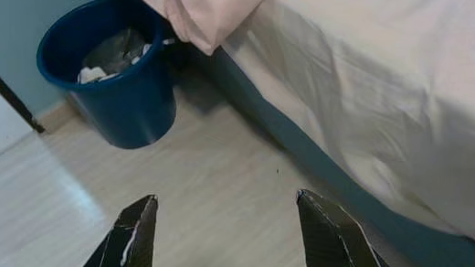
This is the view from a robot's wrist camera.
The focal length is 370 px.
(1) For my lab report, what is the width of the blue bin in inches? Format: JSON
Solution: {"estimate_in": 14.3}
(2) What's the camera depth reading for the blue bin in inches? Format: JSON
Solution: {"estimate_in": 33.4}
